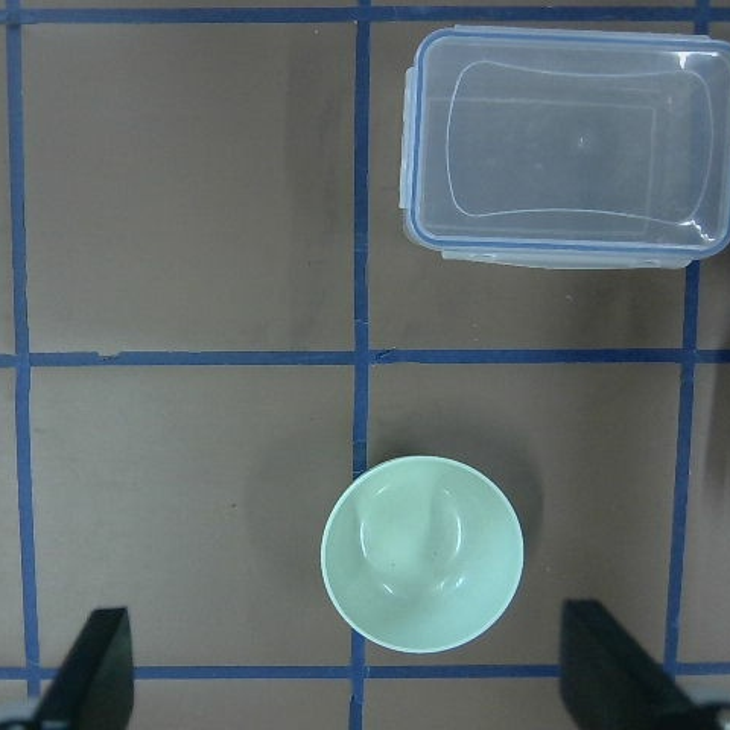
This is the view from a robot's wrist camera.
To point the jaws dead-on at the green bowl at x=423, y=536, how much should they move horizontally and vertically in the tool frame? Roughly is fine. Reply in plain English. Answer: It's 86 mm to the right and 108 mm down.
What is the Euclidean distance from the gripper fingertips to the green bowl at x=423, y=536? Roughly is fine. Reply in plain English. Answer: My estimate: 379 mm.
